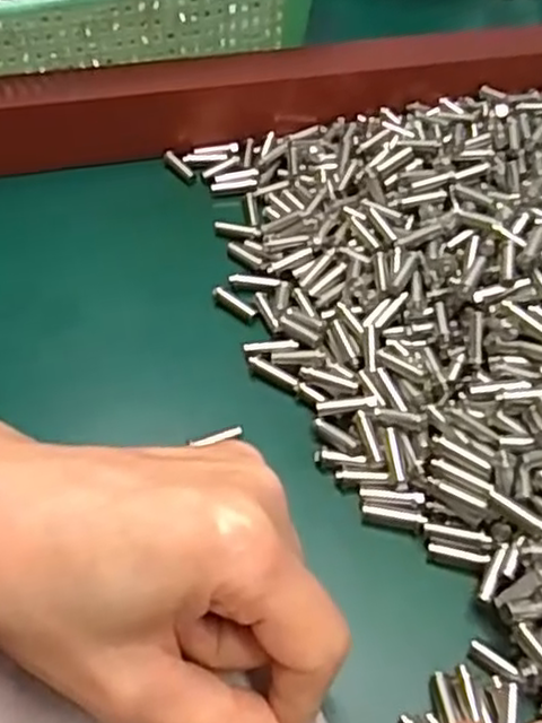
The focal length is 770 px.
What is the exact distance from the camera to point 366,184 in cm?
33.0

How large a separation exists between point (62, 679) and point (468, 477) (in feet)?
0.435

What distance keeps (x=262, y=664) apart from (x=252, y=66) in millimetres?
266

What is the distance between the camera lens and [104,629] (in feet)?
0.601

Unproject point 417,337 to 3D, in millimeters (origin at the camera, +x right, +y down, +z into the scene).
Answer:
(57, -11, 297)

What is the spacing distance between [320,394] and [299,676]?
4.33 inches

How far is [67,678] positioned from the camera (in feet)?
0.610

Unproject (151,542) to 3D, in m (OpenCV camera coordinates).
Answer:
(-0.027, 0.040, 0.180)

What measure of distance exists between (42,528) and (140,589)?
0.027m

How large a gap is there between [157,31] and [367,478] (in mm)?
233

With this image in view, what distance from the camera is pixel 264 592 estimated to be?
181 millimetres

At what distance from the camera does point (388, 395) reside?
0.277 metres

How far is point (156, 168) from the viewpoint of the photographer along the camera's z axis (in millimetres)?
369

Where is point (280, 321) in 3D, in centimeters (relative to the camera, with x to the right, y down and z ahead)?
(0.4, -1.7, 30.1)

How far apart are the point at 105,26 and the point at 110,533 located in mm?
254

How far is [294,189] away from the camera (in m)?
0.353

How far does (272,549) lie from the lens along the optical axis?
181 millimetres

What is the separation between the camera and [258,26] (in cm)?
36.8
